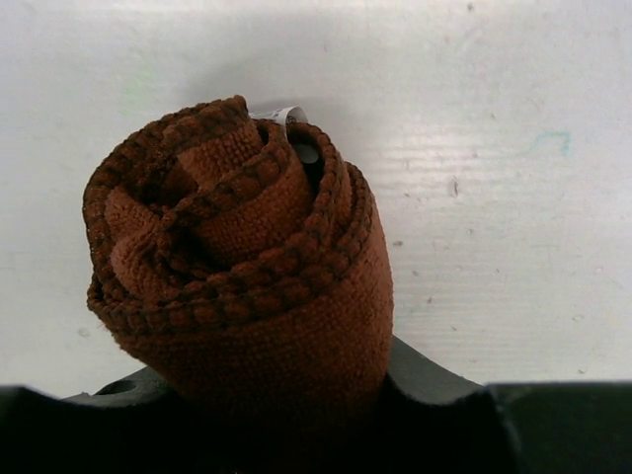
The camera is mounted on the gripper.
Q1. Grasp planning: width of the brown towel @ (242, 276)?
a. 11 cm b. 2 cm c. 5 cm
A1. c

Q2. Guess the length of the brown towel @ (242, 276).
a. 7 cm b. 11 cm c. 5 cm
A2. a

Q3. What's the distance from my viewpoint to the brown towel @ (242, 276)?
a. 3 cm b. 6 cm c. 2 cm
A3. b

